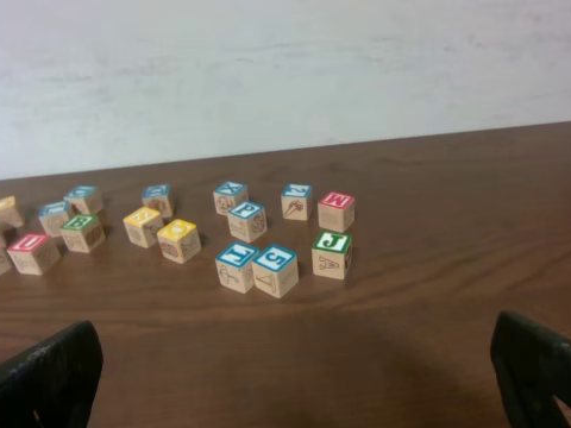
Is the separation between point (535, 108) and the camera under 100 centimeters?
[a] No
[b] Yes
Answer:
[b]
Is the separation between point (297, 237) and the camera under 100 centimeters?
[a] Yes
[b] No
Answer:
[a]
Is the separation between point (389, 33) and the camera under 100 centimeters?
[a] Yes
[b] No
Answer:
[a]
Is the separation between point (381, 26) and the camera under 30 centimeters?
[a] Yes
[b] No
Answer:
[b]
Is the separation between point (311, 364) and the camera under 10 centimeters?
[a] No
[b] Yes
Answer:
[a]
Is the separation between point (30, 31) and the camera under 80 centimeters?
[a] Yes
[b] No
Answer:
[a]
